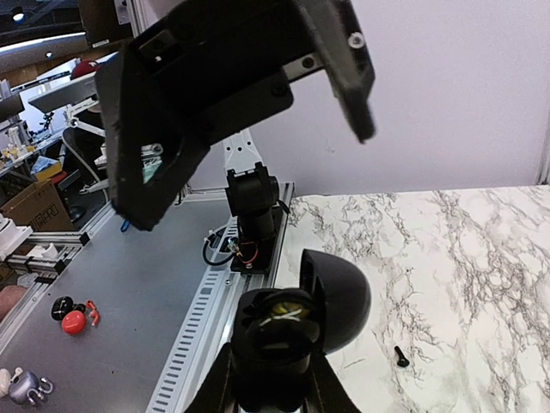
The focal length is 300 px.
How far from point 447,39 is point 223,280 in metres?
0.67

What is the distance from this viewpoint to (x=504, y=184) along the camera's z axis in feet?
2.06

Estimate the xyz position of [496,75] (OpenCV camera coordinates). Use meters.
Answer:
(0.533, -0.300, 0.500)

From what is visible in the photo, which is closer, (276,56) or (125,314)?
(276,56)

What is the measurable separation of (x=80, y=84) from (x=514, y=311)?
43.33 inches

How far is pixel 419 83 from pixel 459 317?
48.3cm

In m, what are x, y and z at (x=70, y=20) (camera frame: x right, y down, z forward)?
(-3.197, -2.981, 3.403)

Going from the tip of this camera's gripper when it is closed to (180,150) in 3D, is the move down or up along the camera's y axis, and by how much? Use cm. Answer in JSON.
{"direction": "up", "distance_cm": 7.5}

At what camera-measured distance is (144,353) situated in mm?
372

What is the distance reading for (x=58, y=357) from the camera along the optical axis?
36.2 cm

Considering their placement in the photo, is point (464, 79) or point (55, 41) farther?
point (55, 41)

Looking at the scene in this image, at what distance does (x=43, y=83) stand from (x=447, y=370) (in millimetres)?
4664

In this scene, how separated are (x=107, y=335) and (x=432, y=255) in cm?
55.8

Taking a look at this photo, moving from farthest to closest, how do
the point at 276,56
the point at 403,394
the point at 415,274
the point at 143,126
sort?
the point at 415,274 > the point at 403,394 > the point at 276,56 > the point at 143,126

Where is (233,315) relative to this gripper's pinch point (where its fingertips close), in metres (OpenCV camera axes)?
(-0.052, 0.112, 0.323)

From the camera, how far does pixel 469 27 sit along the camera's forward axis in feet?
1.52

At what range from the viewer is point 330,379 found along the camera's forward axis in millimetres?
64

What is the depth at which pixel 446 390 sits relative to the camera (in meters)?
0.25

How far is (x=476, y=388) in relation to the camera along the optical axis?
0.784ft

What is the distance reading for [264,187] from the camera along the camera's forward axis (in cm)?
47.3

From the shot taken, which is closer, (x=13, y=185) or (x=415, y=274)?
(x=415, y=274)

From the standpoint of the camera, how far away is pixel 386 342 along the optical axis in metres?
0.33

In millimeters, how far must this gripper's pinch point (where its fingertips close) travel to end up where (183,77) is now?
120

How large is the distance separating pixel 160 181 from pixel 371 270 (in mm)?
421

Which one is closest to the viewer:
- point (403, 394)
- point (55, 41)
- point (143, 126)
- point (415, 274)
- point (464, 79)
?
point (143, 126)

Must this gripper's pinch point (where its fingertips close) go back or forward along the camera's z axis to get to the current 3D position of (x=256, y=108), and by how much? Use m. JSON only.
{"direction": "forward", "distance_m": 0.042}

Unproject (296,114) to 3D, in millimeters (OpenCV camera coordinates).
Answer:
(67, -206, 651)
